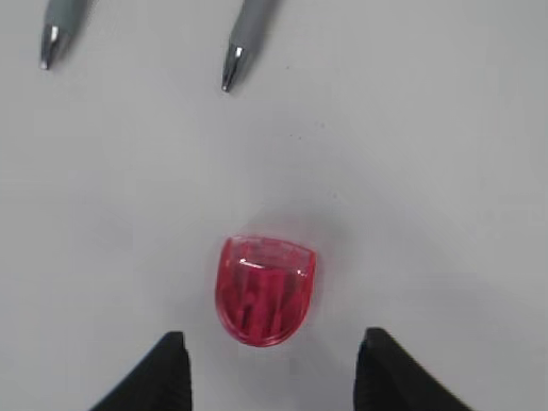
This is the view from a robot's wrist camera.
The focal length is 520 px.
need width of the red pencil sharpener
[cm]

3.7 cm

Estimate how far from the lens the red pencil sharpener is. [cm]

19.8 cm

